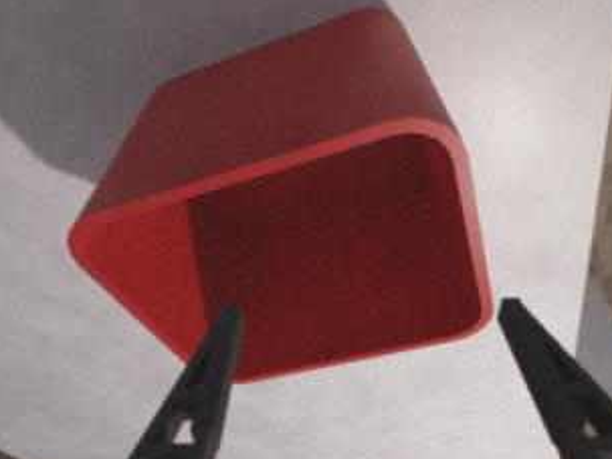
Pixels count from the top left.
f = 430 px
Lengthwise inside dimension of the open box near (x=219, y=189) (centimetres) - 16 centimeters
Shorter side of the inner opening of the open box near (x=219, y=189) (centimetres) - 14 centimeters
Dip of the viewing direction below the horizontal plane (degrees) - 46 degrees
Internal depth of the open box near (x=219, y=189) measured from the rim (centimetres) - 12 centimeters
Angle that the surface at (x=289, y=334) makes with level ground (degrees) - 90 degrees
